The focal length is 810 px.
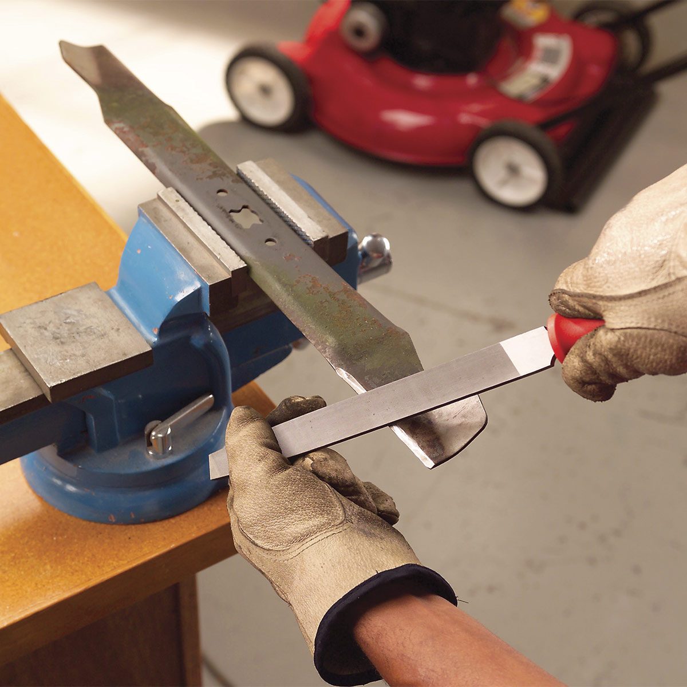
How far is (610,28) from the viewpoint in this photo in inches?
108

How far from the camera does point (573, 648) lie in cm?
158

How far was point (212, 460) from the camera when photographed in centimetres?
82

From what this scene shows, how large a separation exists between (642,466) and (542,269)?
0.66 metres

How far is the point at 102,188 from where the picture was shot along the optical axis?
2424 millimetres

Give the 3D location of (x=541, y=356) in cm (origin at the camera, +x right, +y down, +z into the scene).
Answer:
(17, 1, 71)

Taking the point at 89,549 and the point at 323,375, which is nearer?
the point at 89,549

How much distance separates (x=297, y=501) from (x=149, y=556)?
0.79 ft

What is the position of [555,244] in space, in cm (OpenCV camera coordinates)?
(62, -29, 235)

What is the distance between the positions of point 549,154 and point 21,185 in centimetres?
150

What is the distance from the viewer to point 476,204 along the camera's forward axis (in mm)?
2486

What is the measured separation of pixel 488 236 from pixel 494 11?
716 mm

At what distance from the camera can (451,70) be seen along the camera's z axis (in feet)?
8.23

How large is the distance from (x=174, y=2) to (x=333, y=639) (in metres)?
3.13

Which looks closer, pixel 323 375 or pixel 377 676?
pixel 377 676

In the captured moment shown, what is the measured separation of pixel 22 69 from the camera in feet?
9.43

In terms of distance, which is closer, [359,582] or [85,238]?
[359,582]

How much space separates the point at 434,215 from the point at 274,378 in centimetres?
78

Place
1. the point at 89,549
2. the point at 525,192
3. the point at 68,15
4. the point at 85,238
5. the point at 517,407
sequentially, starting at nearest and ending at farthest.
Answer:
1. the point at 89,549
2. the point at 85,238
3. the point at 517,407
4. the point at 525,192
5. the point at 68,15

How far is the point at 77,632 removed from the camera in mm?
1029

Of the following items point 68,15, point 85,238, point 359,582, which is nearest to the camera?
point 359,582

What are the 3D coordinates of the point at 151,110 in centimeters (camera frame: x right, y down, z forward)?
(-23, -28, 96)

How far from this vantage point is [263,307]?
0.90 m
